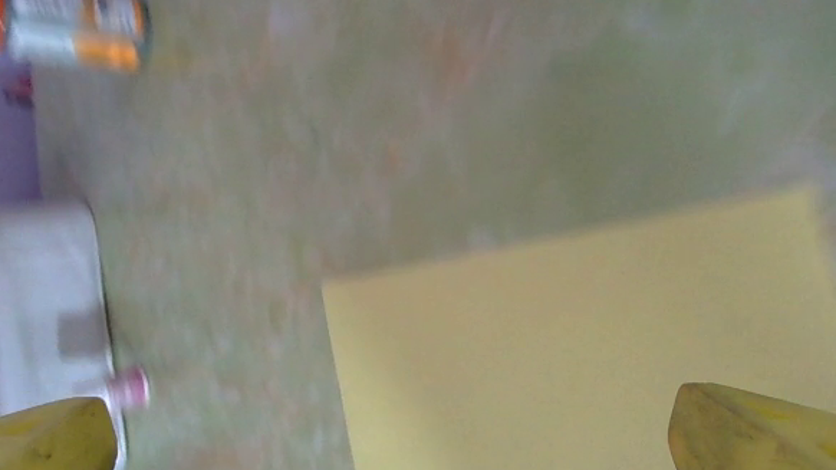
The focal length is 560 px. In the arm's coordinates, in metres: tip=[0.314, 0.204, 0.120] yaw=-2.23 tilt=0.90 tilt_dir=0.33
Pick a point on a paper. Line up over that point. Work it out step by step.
Paper: pixel (592, 385)
Going straight down, the gripper lands at: (646, 318)
Error right in the picture ≈ -0.017 m
Error up in the picture ≈ -0.023 m
Picture right, in the arm's axes = (cos(yaw), sin(yaw)) = (cos(-2.23), sin(-2.23)) = (-0.612, -0.790)
Picture up, in the arm's axes = (-sin(yaw), cos(yaw)) = (0.790, -0.612)
Move = error right × picture right + error up × picture up = -0.017 × (-0.612, -0.790) + (-0.023) × (0.790, -0.612) = (-0.008, 0.028) m
New position = tip + move = (0.314, 0.204) + (-0.008, 0.028) = (0.306, 0.232) m
Distance to move = √((-0.008)² + 0.028²) = 0.029 m
Already lined up (within 0.02 m)? 0.029 ≥ 0.02, so no
